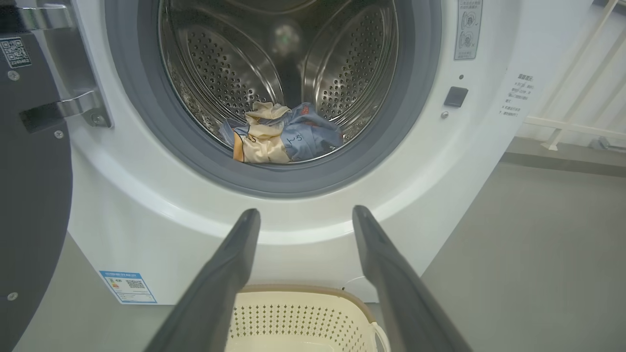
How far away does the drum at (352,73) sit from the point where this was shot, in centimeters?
58.9 cm
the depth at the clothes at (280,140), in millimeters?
366 mm
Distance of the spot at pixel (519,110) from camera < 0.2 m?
No
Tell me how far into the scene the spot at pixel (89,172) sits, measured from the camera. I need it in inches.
10.7 in
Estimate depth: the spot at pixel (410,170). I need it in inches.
12.9 in
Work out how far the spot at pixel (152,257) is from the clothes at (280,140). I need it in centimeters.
27.1 cm
